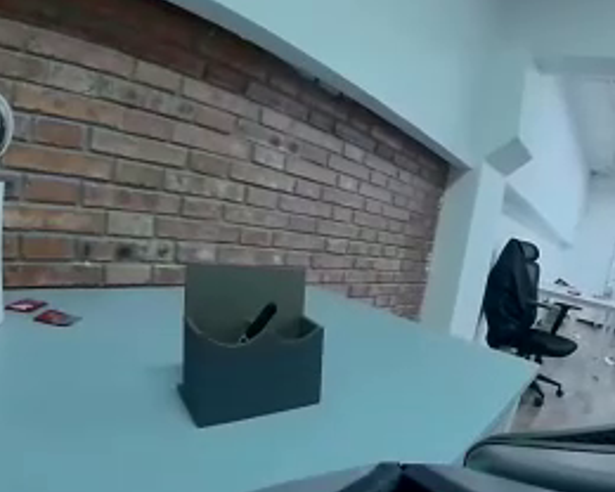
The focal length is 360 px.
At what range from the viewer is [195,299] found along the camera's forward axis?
1.272 ft

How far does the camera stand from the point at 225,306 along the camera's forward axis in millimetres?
407

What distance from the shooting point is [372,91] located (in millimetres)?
1113

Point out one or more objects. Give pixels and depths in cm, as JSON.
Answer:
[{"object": "pen holder", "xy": [249, 344], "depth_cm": 37.1}]

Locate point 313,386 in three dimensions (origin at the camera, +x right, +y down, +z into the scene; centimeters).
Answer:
(0.3, 17.1, 41.7)

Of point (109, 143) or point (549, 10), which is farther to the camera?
point (549, 10)

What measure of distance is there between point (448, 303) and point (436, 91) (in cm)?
103.4

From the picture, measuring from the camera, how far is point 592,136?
3.789 metres

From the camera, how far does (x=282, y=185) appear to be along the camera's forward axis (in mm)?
1104

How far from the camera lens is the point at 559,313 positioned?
2264mm

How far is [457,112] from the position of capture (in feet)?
4.958

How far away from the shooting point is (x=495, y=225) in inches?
74.02

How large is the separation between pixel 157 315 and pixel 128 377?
25.9cm

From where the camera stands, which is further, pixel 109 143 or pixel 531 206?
pixel 531 206

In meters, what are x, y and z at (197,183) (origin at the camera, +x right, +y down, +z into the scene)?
(-0.279, -0.160, 0.922)

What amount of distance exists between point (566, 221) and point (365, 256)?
12.593 feet

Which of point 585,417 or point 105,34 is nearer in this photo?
point 105,34

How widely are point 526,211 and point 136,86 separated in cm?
284.1
